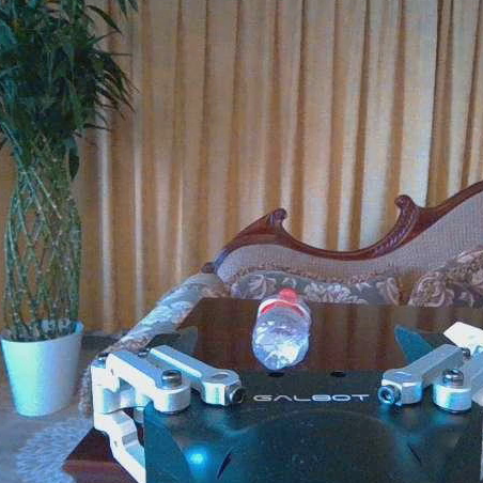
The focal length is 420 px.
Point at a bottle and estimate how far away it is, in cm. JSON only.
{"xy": [280, 330], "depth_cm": 46.4}
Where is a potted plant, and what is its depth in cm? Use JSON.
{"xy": [41, 189], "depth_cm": 177.1}
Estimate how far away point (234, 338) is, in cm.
58.0
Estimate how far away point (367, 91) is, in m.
2.351
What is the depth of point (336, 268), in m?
1.852
